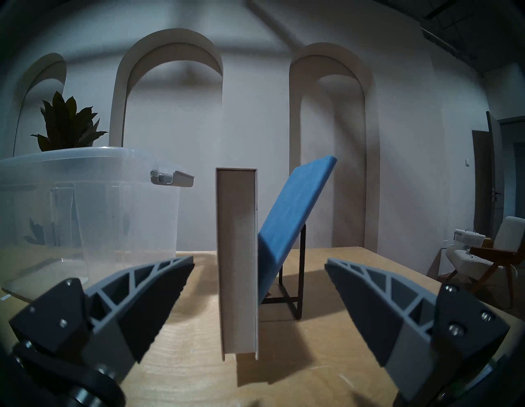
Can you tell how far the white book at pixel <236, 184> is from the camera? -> 0.15 m.
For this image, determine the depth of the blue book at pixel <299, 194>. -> 0.28 m.
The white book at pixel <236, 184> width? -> 0.03 m.
